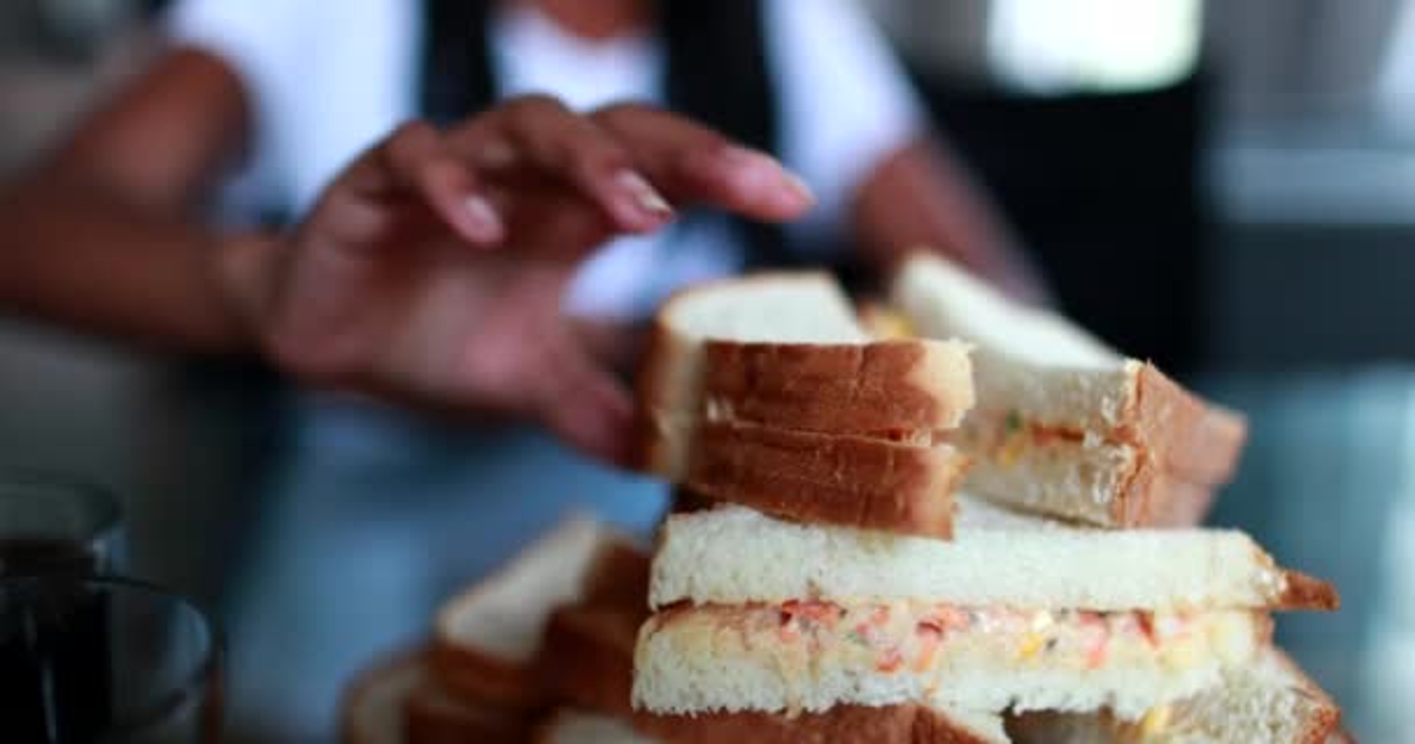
<question>How long is the sandwich filling at 962,633 at its longest point?</question>
<answer>0.117 m.</answer>
<question>How long is the white bread slice at 971,566, as best you can tell?</question>
<answer>That's around 0.132 m.</answer>
<question>If you stretched a string from the sandwich crust at 829,477 straight to the sandwich at 955,614, how long would it be?</question>
<answer>Looks like 0.038 m.</answer>
<question>Along the viewing direction, how far away is the sandwich filling at 962,633?</question>
<answer>It's roughly 0.375 m from the lens.</answer>
<question>How far is the white bread slice at 971,566 from where the picture was taken?</question>
<answer>I'd say 0.373 m.</answer>
<question>What would the sandwich at 955,614 measure tip to tip?</question>
<answer>It measures roughly 0.133 m.</answer>
